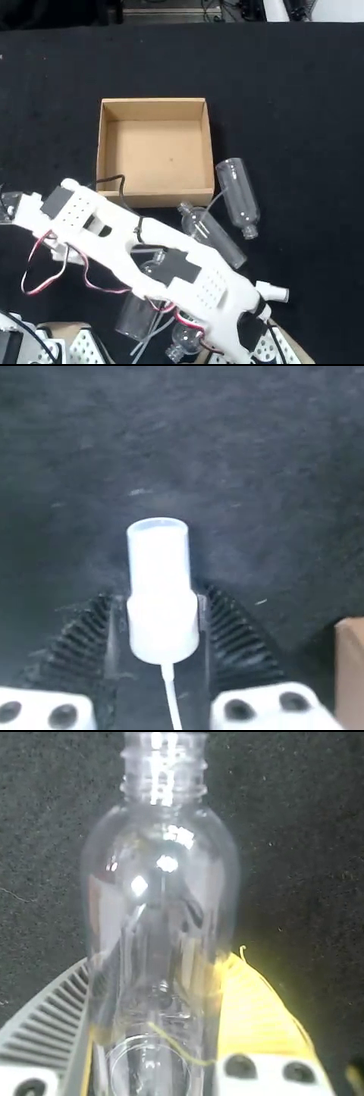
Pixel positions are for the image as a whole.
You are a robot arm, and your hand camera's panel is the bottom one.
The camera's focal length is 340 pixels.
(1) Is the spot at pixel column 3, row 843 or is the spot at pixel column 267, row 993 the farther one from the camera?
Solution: The spot at pixel column 3, row 843.
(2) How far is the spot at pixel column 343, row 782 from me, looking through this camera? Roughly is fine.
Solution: 14 centimetres.
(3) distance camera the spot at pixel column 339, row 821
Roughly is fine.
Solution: 15 centimetres.
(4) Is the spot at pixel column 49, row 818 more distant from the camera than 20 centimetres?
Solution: No.
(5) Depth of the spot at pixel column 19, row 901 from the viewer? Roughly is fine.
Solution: 16 centimetres.
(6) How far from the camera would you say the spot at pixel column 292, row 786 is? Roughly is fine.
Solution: 14 centimetres.
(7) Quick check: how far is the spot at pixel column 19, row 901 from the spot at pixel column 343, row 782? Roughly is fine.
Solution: 15 centimetres.
